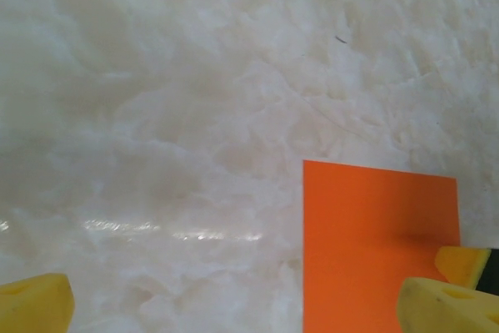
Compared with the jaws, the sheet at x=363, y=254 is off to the right.
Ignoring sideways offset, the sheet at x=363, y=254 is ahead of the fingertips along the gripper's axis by 0.116 m.
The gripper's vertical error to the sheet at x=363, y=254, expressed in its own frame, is 0.083 m down.
